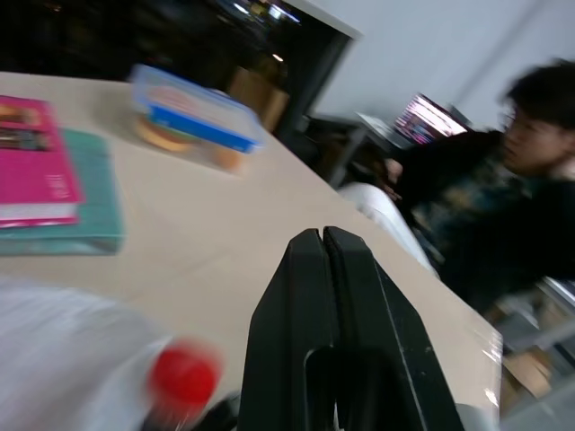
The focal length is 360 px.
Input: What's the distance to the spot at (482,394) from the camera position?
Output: 476 mm
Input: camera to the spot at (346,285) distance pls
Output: 68 mm
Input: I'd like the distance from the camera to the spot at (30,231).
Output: 297 mm
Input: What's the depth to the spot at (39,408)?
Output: 199 mm
